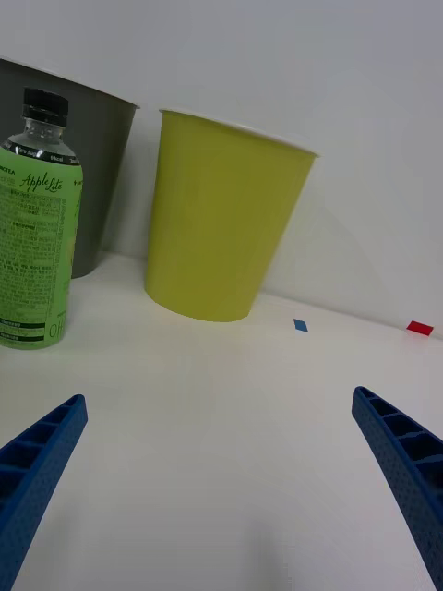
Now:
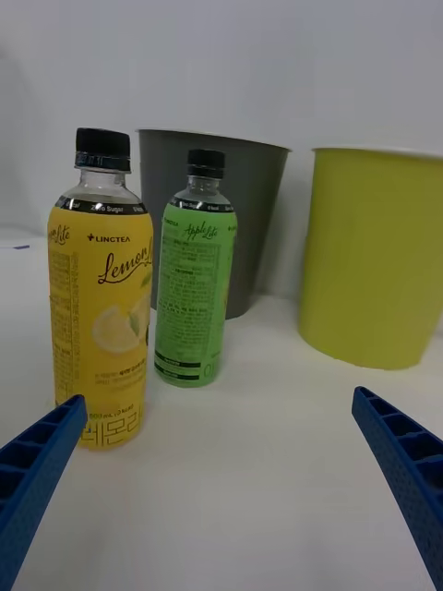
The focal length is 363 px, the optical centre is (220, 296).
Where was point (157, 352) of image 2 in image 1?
out of view
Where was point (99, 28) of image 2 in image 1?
out of view
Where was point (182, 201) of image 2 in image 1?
[18, 147]
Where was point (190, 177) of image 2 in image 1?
[28, 120]
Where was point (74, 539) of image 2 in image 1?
out of view
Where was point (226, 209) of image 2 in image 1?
[71, 161]
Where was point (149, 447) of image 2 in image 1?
out of view
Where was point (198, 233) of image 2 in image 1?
[40, 184]
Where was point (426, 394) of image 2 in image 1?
[253, 340]
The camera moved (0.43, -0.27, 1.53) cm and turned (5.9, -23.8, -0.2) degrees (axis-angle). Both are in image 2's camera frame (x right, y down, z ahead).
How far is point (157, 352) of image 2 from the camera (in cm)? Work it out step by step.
Same point in image 1: out of view, so can't triangulate
Depth ≈ 33.6 cm
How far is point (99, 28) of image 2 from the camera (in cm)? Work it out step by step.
Same point in image 1: out of view, so can't triangulate
Depth ≈ 58.3 cm
